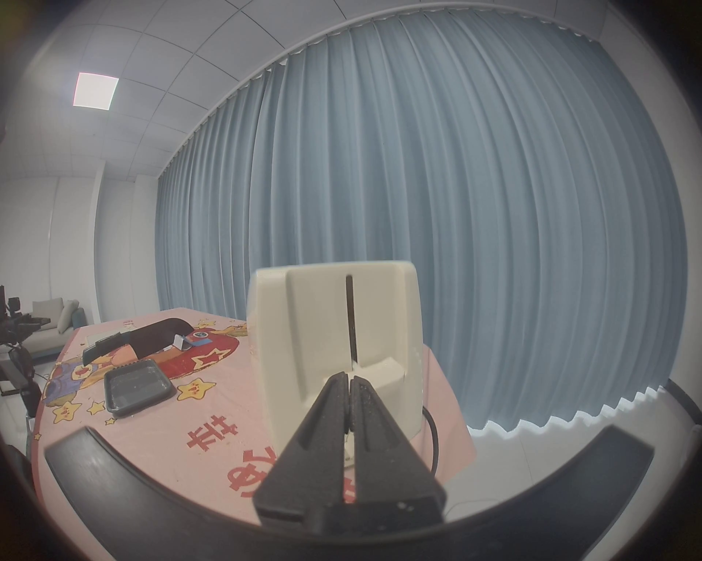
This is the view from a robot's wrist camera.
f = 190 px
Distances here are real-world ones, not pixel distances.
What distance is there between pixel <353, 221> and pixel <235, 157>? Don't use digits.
one hundred twenty-three centimetres
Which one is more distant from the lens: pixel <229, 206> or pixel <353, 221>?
pixel <229, 206>
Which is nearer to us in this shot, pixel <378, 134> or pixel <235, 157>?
pixel <378, 134>
